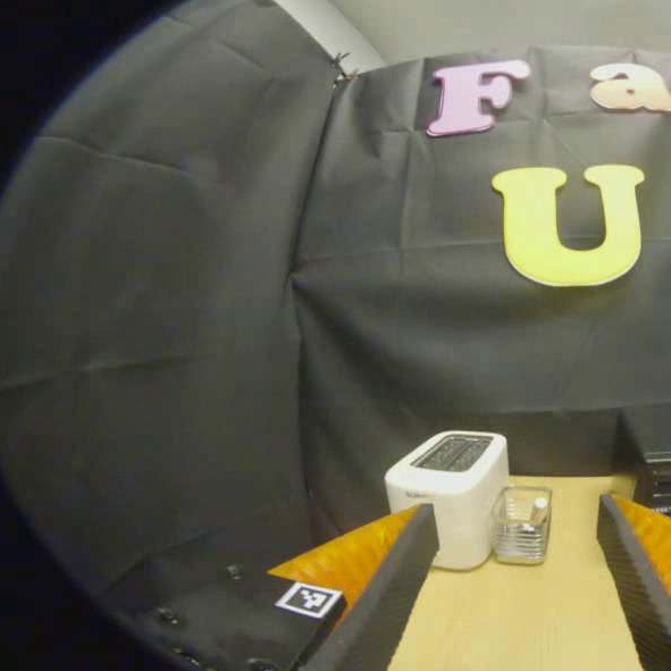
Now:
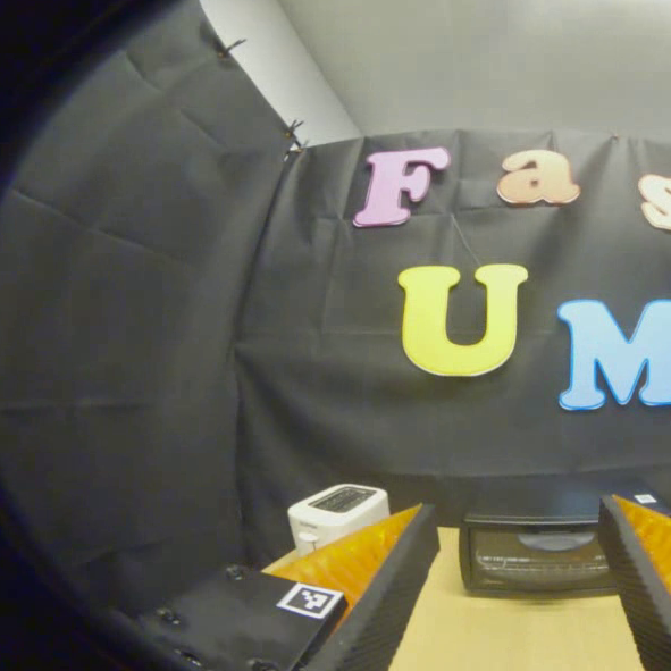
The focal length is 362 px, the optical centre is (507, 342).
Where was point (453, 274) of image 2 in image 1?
[558, 174]
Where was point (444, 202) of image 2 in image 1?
[532, 109]
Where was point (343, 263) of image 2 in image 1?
[420, 174]
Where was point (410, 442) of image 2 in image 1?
[522, 373]
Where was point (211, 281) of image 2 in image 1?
[259, 202]
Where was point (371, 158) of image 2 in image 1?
[438, 73]
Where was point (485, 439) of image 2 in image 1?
[612, 365]
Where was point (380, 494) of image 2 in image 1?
[499, 440]
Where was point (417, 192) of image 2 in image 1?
[499, 100]
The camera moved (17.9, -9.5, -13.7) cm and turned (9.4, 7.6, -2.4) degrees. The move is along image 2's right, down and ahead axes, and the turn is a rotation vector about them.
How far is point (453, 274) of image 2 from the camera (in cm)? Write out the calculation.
Match in image 1: (558, 174)
Lens distortion: too large to triangulate
Estimated depth ≈ 98.8 cm
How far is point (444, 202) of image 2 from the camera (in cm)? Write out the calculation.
Match in image 1: (532, 109)
Lens distortion: too large to triangulate
Estimated depth ≈ 105.9 cm
